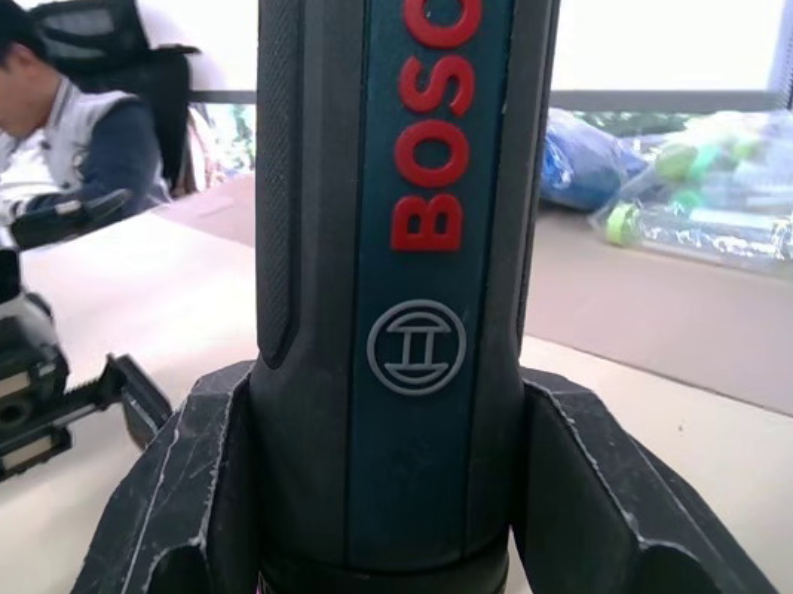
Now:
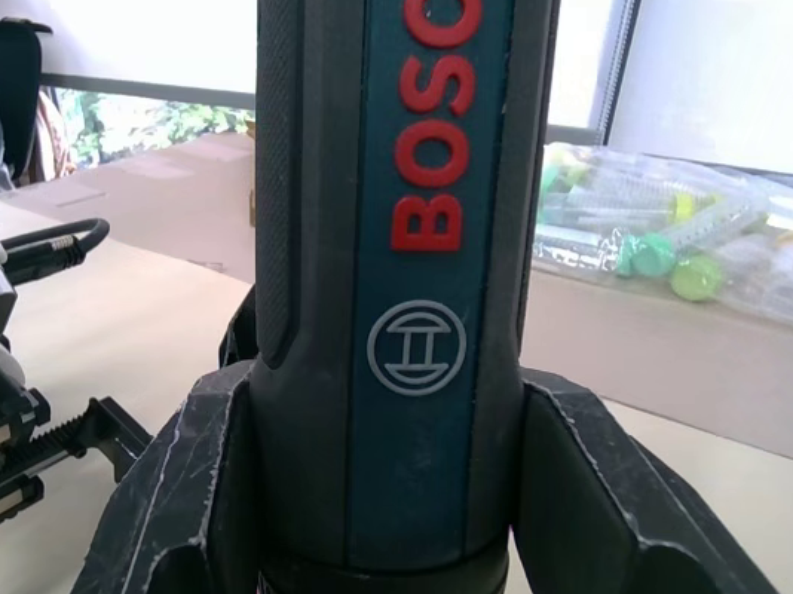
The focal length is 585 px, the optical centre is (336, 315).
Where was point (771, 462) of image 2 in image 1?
out of view
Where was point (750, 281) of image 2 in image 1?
out of view
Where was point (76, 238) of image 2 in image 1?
moved
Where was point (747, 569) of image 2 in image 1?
on the gripper
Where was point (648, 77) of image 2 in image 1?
out of view
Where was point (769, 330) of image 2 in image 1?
out of view
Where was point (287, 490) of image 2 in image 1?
on the gripper
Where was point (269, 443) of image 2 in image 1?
on the gripper
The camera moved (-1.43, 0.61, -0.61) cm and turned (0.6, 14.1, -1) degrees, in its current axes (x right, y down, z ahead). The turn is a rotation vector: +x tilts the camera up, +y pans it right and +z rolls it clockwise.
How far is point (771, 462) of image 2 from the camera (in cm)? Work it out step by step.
In image 1: out of view, so can't triangulate
Estimated depth: about 27.9 cm
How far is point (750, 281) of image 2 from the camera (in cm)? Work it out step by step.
In image 1: out of view, so can't triangulate
Estimated depth: about 40.2 cm
